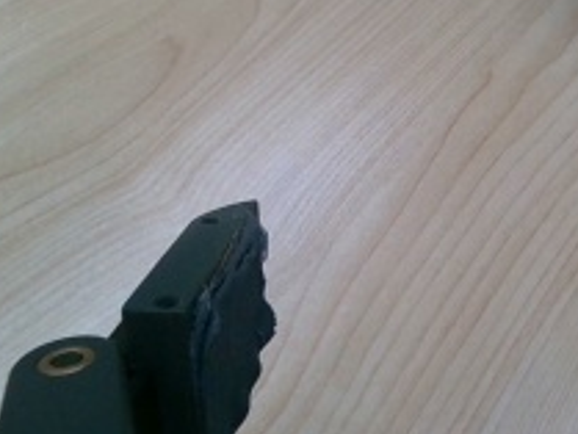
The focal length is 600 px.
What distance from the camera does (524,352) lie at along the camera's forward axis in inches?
7.72

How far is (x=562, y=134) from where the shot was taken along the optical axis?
0.804 ft

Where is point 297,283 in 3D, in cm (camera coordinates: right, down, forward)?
(0.3, 2.2, 19.4)

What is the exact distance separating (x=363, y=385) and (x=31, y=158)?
0.410 feet

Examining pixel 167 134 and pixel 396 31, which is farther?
pixel 396 31

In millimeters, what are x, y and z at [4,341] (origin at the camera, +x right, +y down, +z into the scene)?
(-77, 34, 173)

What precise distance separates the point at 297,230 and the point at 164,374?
0.427 feet

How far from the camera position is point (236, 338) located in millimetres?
88

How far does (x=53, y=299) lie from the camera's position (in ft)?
0.591

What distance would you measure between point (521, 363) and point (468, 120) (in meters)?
0.100

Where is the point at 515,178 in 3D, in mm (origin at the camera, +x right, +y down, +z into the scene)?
(90, -15, 230)

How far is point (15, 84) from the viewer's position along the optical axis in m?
0.210

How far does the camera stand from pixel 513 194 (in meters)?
0.226

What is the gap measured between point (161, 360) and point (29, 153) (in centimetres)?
14.6

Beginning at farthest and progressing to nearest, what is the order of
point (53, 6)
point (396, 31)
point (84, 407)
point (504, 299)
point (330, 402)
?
point (396, 31) > point (53, 6) > point (504, 299) > point (330, 402) > point (84, 407)

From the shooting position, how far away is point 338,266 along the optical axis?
0.200 meters

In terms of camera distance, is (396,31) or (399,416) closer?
(399,416)

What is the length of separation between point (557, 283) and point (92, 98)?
176 millimetres

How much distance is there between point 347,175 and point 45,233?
0.099 m

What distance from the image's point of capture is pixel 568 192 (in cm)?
23.1

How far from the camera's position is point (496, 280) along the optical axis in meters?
0.207

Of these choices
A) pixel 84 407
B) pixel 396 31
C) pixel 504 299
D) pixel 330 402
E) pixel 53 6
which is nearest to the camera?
pixel 84 407

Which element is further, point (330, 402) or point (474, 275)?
point (474, 275)
